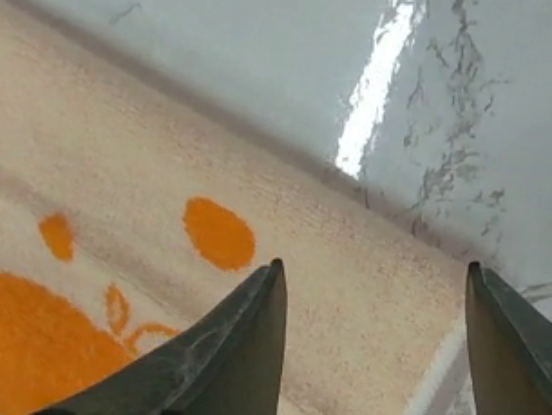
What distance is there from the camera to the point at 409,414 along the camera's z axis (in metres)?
0.208

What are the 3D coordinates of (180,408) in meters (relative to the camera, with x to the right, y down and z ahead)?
(-0.010, 0.023, 0.082)

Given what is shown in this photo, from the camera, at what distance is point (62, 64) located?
244 mm

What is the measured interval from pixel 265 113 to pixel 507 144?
0.072 metres

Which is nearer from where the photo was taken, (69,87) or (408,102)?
(408,102)

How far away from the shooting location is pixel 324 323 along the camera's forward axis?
216mm

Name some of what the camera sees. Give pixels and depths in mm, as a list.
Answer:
- towel (80,205): 255 mm

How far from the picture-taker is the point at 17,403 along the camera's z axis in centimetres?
28.7

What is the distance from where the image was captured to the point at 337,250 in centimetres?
20.8

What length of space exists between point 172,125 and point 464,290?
0.103 m

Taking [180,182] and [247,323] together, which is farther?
[180,182]

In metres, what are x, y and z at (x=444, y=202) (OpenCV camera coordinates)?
(0.046, -0.001, 0.188)

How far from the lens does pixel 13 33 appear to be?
0.825ft

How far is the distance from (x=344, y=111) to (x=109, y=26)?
0.085 meters

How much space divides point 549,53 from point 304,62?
6.8 centimetres

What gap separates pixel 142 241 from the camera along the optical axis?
0.245 meters

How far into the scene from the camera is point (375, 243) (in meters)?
0.201

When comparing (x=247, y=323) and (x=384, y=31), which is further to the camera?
(x=384, y=31)
